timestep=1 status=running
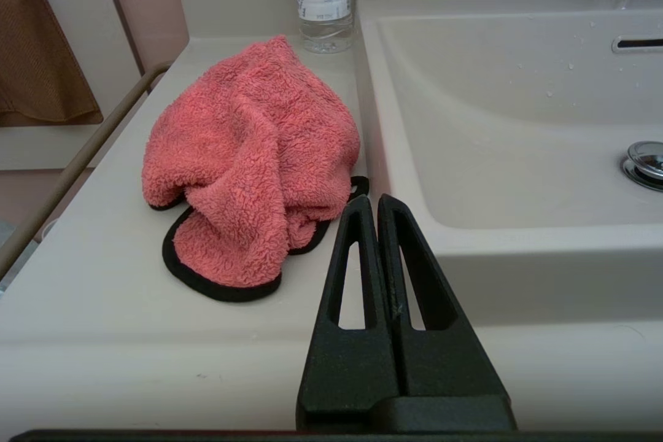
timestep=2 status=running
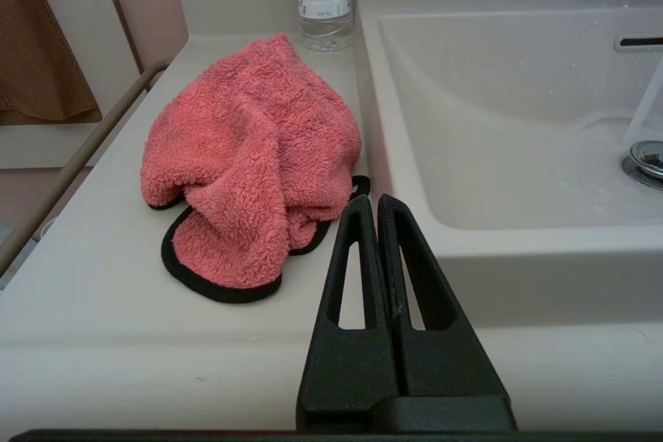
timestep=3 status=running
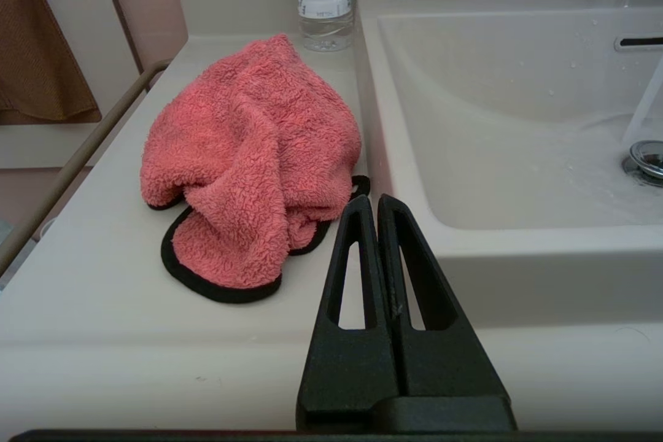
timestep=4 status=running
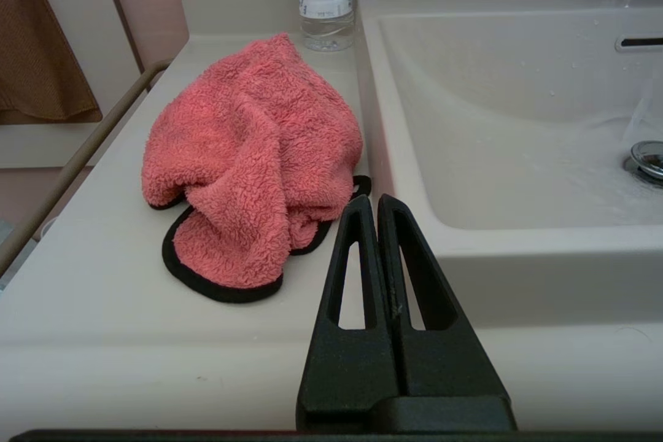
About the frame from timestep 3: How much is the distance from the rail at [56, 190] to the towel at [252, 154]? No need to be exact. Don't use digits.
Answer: Two hundred seventeen millimetres.
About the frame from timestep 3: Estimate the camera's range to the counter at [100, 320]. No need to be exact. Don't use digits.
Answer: Two hundred eight millimetres.
